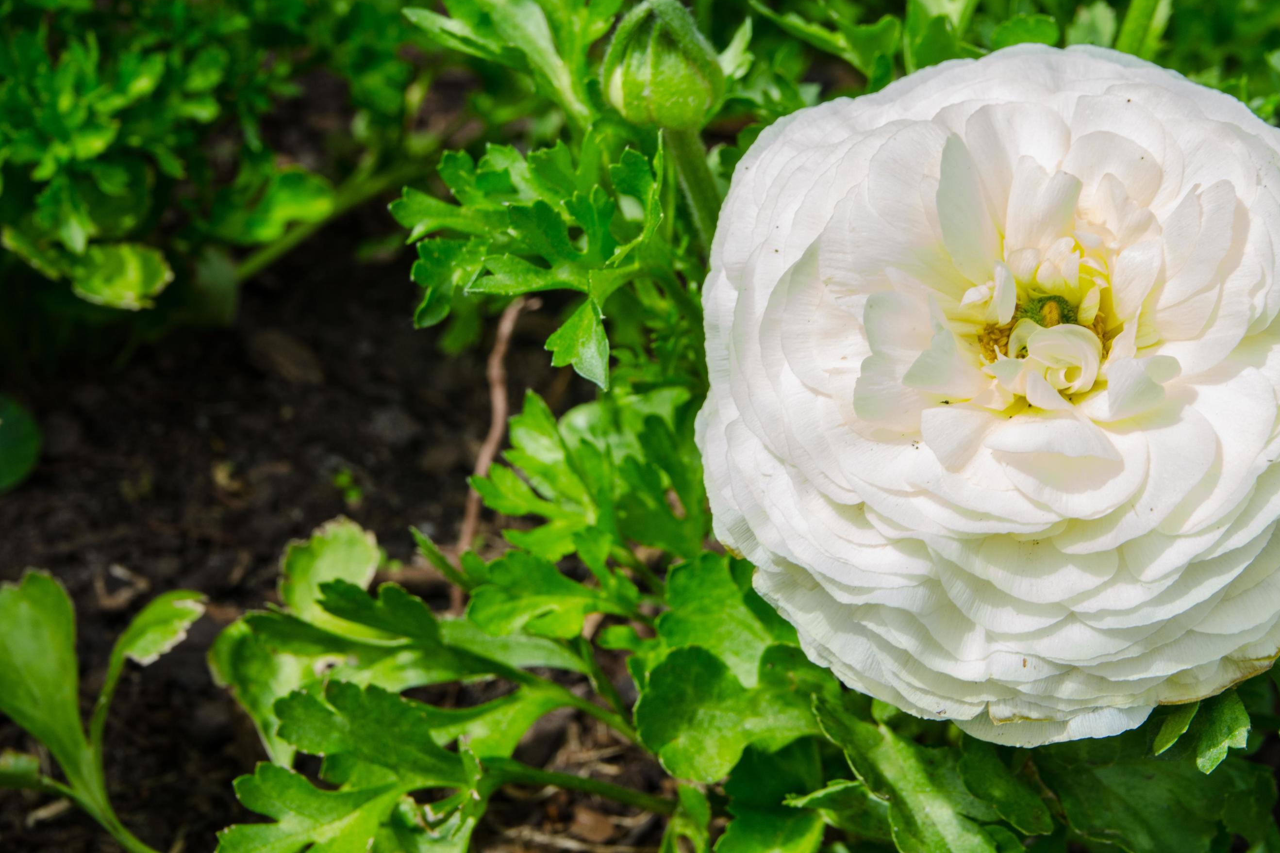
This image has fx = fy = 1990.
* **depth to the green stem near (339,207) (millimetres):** 441
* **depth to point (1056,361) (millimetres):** 247
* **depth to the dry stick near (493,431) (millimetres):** 382
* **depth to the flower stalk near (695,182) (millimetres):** 291
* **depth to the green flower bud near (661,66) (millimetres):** 275
